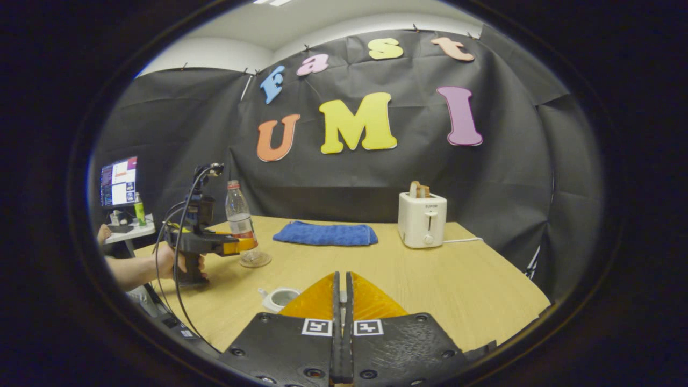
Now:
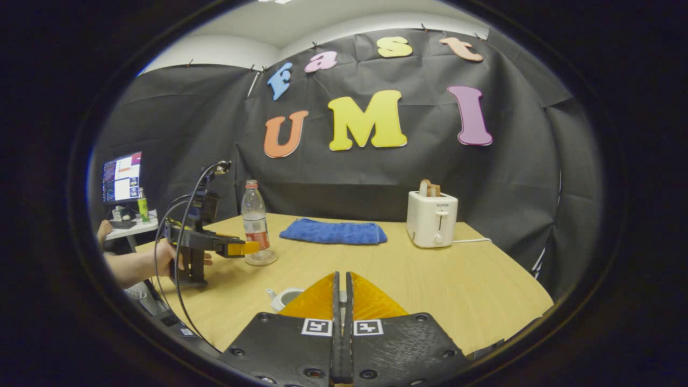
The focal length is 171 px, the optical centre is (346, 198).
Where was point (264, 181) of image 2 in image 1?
[257, 185]
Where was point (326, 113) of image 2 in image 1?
[317, 116]
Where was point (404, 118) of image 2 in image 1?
[394, 120]
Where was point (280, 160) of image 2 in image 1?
[273, 164]
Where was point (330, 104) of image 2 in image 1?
[321, 107]
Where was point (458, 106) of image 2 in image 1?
[447, 107]
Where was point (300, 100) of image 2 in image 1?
[292, 103]
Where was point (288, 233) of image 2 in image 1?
[281, 235]
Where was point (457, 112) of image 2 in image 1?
[447, 112]
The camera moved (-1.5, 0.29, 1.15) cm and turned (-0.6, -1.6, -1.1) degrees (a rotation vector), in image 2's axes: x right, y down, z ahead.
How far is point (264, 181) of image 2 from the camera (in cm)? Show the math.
In image 1: (257, 185)
Lens distortion: too large to triangulate
Estimated depth ≈ 93.5 cm
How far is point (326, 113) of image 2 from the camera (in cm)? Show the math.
In image 1: (317, 116)
Lens distortion: too large to triangulate
Estimated depth ≈ 76.7 cm
